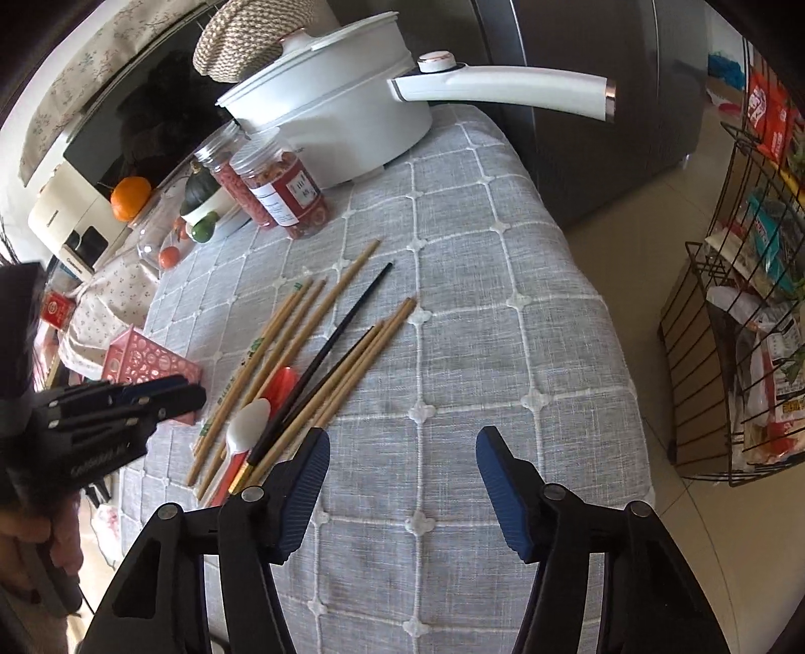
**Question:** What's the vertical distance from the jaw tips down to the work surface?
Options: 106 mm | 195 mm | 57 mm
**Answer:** 57 mm

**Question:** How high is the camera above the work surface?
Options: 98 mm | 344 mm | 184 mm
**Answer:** 184 mm

